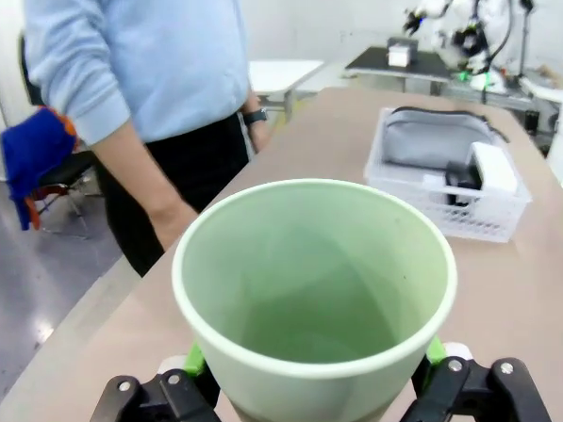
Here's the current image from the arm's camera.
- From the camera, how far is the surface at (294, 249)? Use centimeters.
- Looks like 14.4 cm.
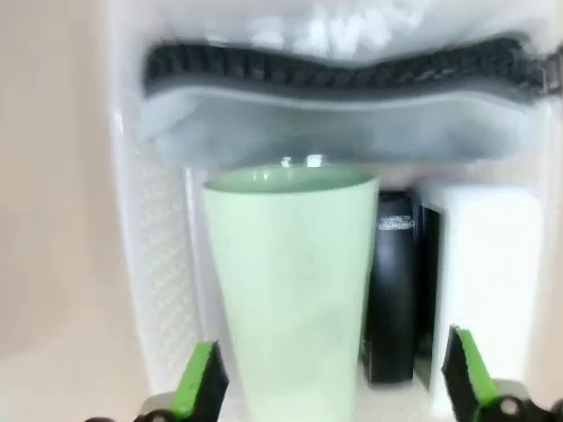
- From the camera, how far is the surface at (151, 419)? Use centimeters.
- Looks like 10.1 cm.
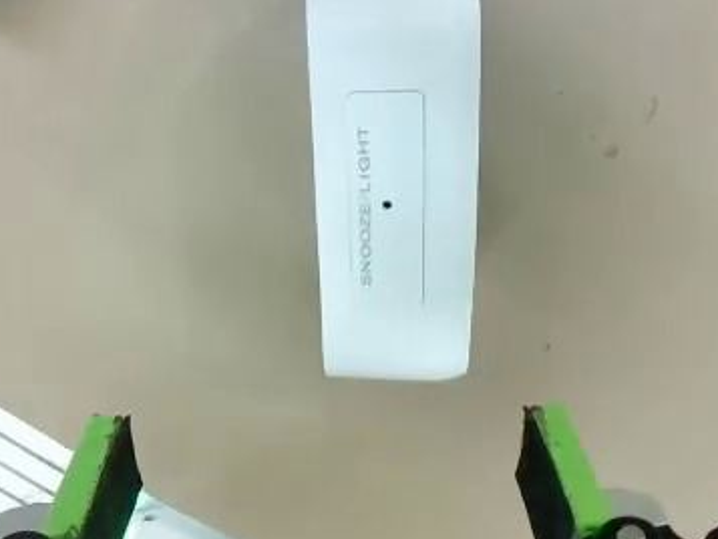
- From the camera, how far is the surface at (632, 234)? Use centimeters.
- Looks like 29.2 cm.
